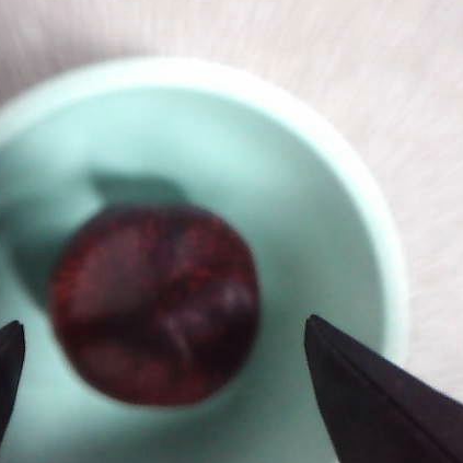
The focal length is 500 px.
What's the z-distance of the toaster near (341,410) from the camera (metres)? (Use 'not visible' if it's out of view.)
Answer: not visible
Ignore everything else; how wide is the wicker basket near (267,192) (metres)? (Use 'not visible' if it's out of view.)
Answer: not visible
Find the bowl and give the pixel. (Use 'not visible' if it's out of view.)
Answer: (357,223)
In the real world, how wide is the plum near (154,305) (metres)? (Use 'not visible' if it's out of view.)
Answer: 0.053
